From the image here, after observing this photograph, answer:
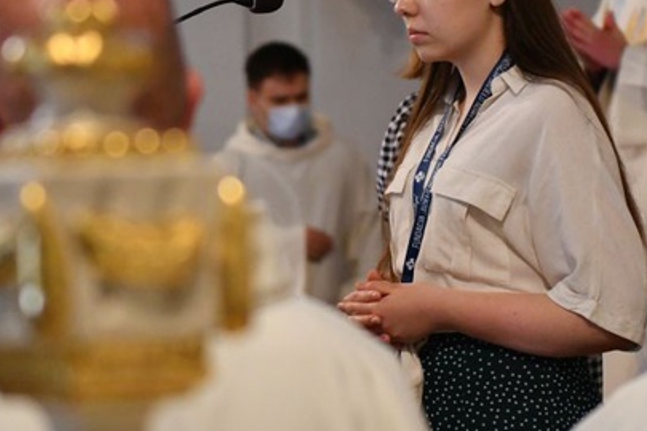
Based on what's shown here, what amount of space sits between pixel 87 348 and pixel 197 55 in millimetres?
11256

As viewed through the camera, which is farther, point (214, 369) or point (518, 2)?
point (518, 2)

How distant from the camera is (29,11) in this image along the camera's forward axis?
2494 millimetres

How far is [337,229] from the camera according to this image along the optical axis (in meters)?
13.1

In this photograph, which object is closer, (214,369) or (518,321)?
(214,369)

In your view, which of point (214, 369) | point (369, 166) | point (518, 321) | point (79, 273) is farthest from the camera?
point (369, 166)

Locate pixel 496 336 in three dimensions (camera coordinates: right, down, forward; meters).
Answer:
(0.31, 0.22, 5.57)

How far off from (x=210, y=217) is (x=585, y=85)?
13.1 feet

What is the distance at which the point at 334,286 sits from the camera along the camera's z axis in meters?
13.0

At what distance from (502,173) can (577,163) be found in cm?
14

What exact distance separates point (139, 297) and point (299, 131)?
11.0 meters

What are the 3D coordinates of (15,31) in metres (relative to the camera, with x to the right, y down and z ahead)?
(-0.25, -0.15, 2.50)

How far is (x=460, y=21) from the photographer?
18.8 feet

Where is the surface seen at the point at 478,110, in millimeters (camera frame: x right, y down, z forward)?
(290, -196, 5773)

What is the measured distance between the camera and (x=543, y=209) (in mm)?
5597

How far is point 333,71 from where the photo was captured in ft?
43.4

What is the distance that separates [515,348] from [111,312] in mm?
3854

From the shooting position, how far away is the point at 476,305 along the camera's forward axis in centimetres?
551

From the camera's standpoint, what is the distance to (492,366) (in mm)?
5642

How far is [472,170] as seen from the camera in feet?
18.4

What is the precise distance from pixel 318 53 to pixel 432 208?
7.52 meters

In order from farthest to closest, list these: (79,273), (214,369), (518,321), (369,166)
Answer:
(369,166), (518,321), (214,369), (79,273)

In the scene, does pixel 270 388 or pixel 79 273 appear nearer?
pixel 79 273
